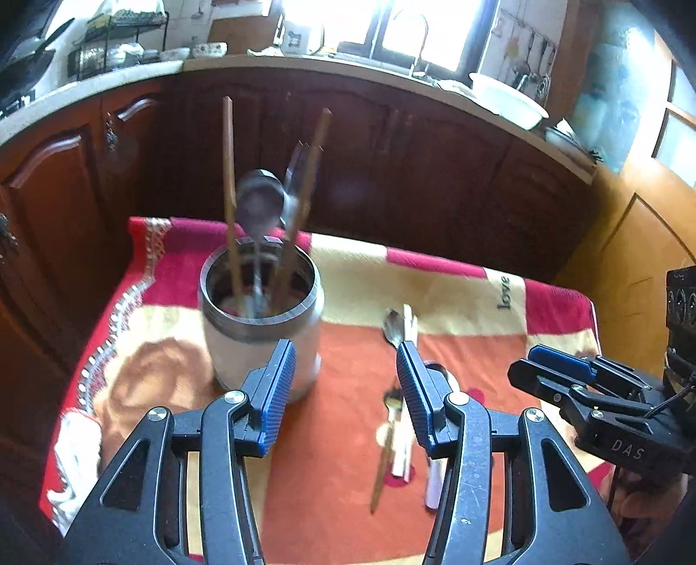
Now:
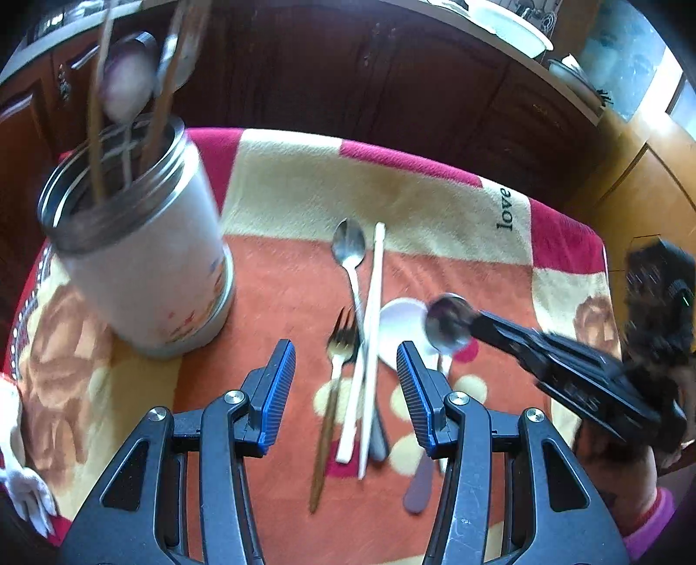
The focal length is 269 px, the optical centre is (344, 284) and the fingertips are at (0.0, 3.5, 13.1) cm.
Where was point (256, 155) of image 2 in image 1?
[324, 259]
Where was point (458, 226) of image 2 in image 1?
[469, 311]
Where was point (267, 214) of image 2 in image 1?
[335, 306]
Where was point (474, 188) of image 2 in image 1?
[481, 280]
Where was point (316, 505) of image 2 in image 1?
[376, 506]
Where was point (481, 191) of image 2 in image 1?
[485, 281]
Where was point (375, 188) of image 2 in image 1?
[411, 287]
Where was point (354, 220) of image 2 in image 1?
[397, 311]
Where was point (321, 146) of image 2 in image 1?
[371, 254]
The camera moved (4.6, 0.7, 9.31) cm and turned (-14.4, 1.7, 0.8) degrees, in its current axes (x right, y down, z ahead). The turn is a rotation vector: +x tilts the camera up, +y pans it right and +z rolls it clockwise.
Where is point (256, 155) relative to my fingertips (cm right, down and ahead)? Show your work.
In image 1: (324, 259)
Lens distortion: too large to triangulate
Depth: about 21.3 cm
Right of the camera: about -7.9 cm
Down from the camera: about -11.7 cm
Offset = (right, down, depth) - fingertips = (-7.9, -11.7, 21.3) - (0.0, 3.5, 13.1) = (-7.9, -15.2, 8.2) cm
Is that point where the fingertips would close? no
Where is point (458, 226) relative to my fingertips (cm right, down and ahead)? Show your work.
In image 1: (469, 311)
Lens distortion: too large to triangulate
Depth: about 25.4 cm
Right of the camera: about 11.6 cm
Down from the camera: about -6.0 cm
Offset = (right, down, depth) - fingertips = (11.6, -6.0, 25.4) - (0.0, 3.5, 13.1) = (11.6, -9.5, 12.3) cm
Is that point where the fingertips would close? no
